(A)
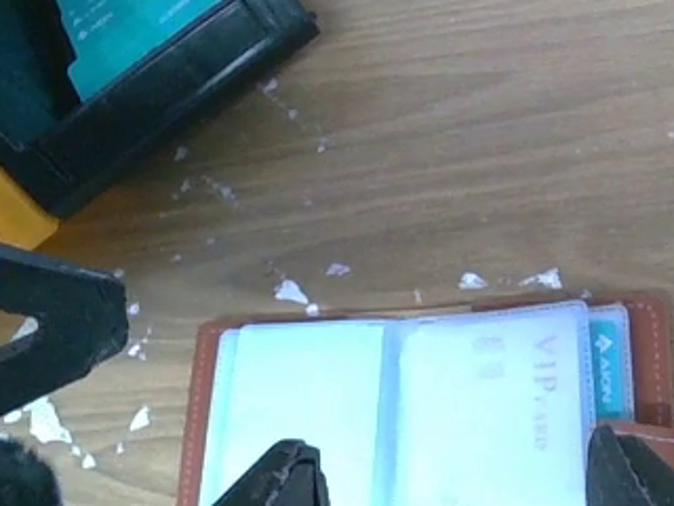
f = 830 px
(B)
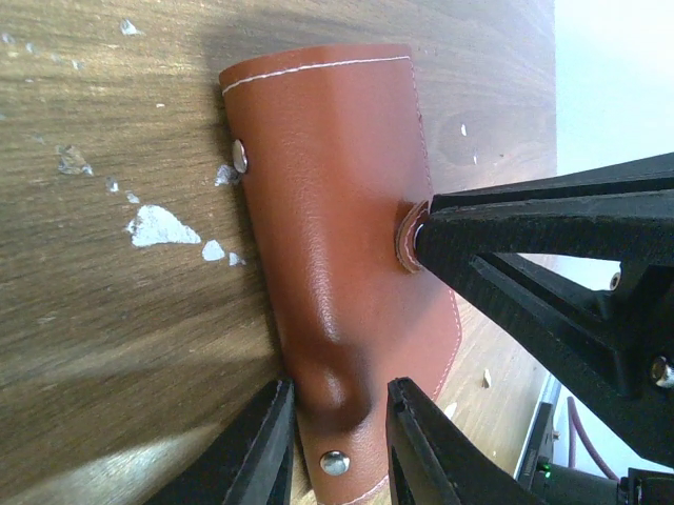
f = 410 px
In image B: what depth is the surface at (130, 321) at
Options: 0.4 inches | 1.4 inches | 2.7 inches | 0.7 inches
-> 2.7 inches
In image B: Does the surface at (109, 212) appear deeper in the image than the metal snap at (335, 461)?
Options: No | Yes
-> No
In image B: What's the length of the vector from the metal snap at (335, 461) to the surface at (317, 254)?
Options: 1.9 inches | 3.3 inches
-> 1.9 inches
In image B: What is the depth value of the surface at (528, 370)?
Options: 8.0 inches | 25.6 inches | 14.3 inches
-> 14.3 inches
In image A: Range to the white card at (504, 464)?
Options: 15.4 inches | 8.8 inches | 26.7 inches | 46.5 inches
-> 8.8 inches
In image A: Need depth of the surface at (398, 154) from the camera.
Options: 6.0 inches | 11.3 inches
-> 11.3 inches
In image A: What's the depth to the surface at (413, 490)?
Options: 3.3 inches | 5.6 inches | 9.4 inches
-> 9.4 inches
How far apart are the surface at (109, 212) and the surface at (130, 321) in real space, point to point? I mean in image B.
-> 0.7 inches
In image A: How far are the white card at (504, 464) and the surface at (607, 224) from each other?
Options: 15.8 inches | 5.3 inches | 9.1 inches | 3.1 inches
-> 3.1 inches
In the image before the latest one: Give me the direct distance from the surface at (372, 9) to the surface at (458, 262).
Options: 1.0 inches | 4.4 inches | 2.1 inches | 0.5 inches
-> 4.4 inches
